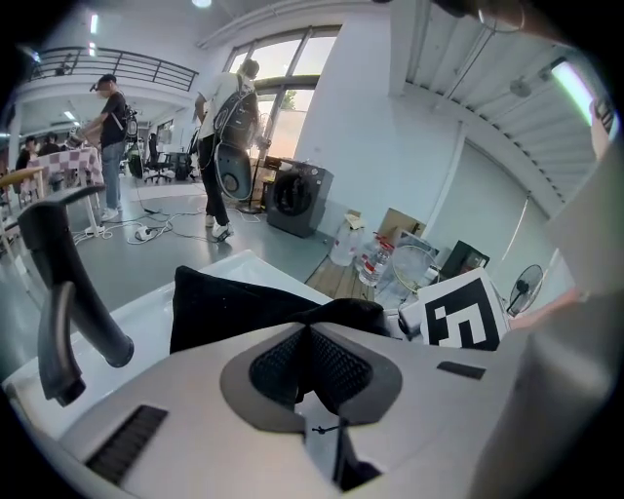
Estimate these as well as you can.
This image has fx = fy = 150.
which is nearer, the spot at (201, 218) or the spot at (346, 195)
The spot at (201, 218)
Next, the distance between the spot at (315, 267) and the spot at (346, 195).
Approximately 1.35 meters
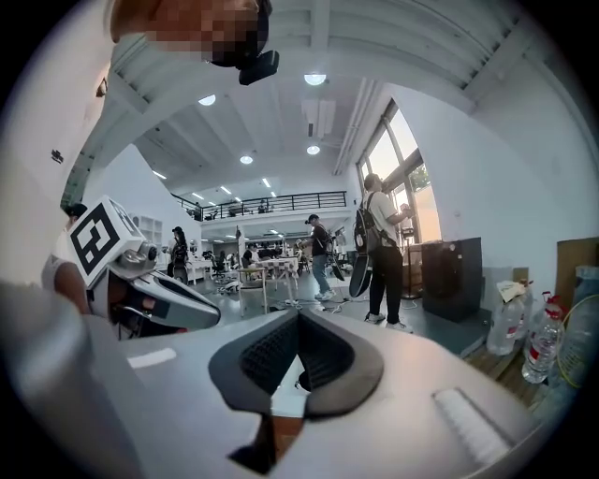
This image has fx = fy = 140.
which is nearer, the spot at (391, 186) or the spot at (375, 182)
The spot at (375, 182)
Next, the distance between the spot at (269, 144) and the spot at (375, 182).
Approximately 6.04 meters
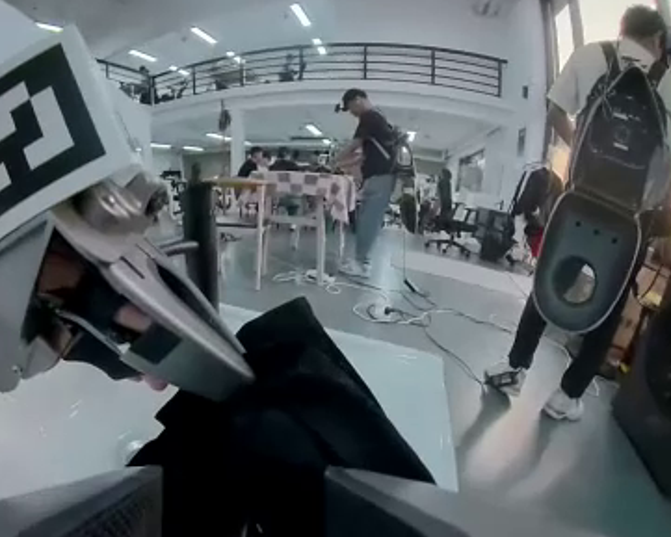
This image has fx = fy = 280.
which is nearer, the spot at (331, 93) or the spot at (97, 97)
The spot at (97, 97)
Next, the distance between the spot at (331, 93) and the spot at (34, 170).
Approximately 6.13 meters
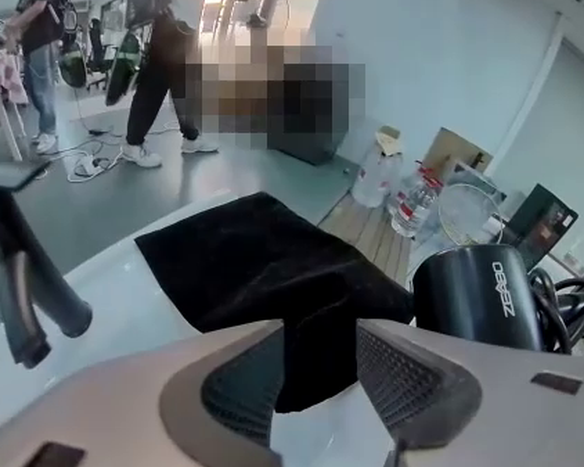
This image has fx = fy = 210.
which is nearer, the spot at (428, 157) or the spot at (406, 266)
The spot at (406, 266)
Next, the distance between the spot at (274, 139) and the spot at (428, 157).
Approximately 1.57 meters
